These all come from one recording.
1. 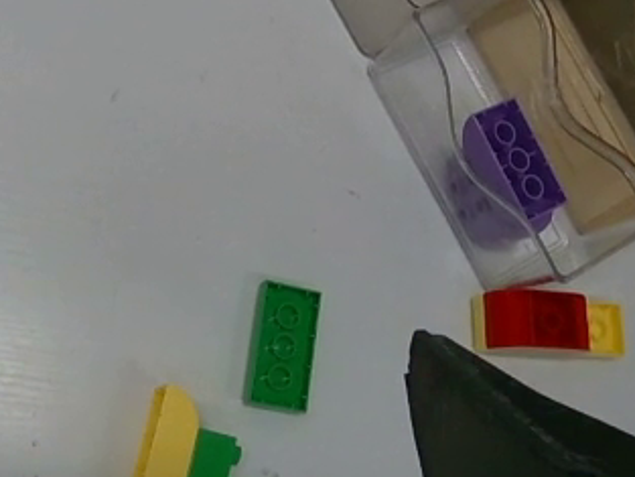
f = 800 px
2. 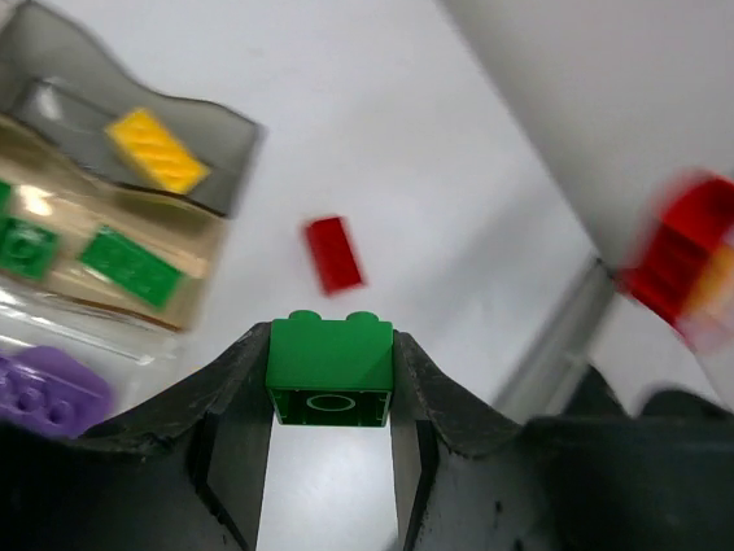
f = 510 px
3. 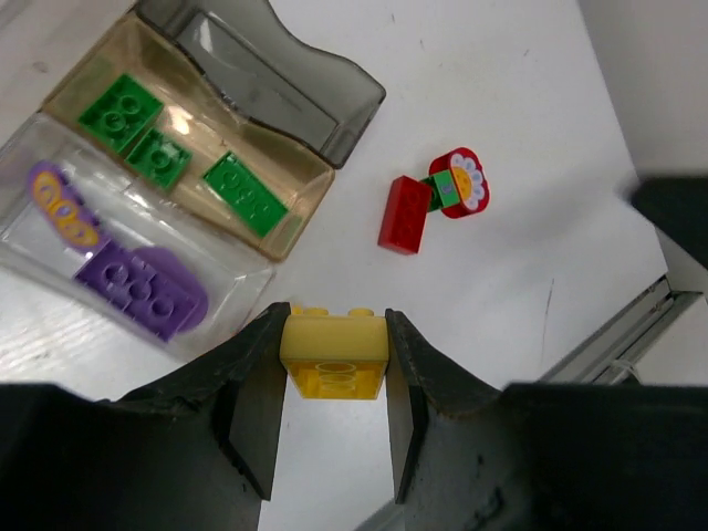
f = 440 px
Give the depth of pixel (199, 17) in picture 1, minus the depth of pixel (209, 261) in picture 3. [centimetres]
11.6 centimetres
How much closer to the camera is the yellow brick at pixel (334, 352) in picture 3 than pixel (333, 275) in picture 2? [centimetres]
27.9 centimetres
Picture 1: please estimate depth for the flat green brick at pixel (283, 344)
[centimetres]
41.2 centimetres
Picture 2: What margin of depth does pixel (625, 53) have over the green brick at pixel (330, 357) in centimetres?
45.1 centimetres
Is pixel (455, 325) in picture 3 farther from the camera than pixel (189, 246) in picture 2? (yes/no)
Yes
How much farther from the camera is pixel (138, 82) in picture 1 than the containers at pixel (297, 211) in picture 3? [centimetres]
9.4 centimetres
